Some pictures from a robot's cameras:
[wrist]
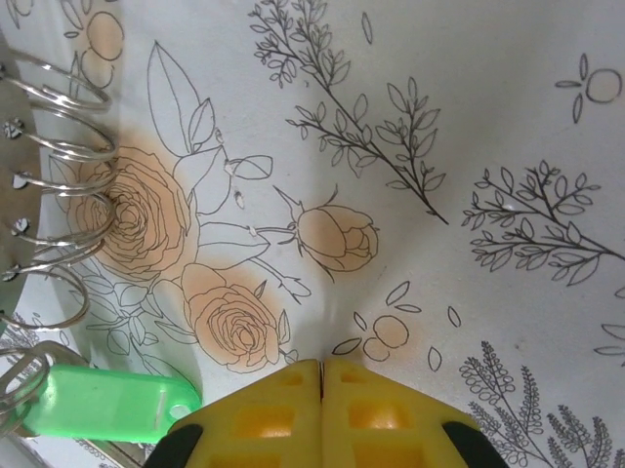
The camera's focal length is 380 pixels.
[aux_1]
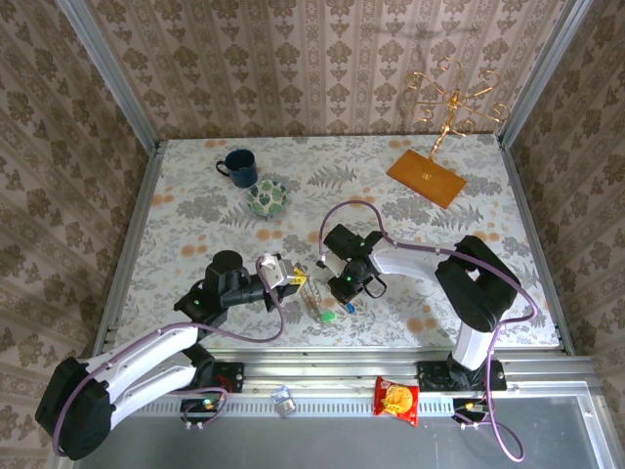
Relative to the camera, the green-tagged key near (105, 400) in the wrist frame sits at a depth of 4.3 inches.
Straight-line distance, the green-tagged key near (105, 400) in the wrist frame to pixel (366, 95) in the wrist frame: 4.3 inches.
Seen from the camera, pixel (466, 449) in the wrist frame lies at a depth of 2.2 inches.
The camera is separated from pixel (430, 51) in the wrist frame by 2.9 inches.
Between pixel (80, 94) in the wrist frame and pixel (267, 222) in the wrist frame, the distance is 2.3 inches.
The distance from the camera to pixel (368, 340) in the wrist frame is 3.7 inches.
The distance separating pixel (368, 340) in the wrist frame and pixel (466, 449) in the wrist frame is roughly 1.5 inches.
